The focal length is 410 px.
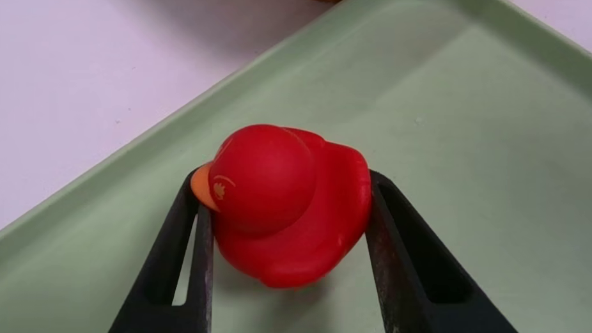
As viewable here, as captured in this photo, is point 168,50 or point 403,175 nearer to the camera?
point 403,175

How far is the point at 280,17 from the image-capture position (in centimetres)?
20.1

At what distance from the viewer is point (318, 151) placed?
13.1 centimetres

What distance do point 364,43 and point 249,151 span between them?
0.103 m

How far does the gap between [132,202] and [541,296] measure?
0.481 feet

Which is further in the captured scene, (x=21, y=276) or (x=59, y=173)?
(x=59, y=173)

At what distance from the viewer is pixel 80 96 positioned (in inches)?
6.83

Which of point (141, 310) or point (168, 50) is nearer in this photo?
point (141, 310)

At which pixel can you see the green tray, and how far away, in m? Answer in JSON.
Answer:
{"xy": [483, 152], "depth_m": 0.169}

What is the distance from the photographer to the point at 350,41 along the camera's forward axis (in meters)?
0.192

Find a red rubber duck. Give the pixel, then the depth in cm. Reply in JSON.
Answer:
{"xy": [285, 209], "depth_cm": 11.5}

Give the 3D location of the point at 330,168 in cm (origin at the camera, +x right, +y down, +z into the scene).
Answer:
(1.0, 0.1, 12.8)

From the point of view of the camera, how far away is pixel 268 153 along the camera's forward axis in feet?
0.375

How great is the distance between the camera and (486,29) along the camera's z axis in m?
0.198

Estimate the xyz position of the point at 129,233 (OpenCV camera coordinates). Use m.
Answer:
(-0.061, 0.024, 0.144)

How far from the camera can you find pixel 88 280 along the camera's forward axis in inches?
5.29

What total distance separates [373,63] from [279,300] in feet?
0.361

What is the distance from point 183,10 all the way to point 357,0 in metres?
0.082

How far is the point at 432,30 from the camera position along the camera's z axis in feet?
0.651
